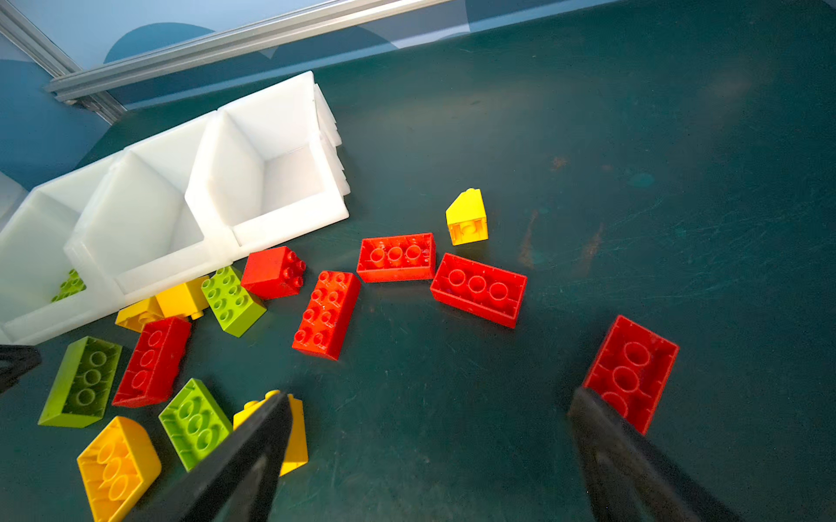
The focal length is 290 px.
[request] If the red lego at (486, 290) rolls and bumps the yellow brick at (300, 459), does the yellow brick at (300, 459) get pushed right or left as the camera sees it?
[reply] left
[request] Numbering the items starting from the image's left edge, which gets number 1, the eight-stud green brick at (239, 309) or the red lego at (486, 290)?
[reply] the eight-stud green brick
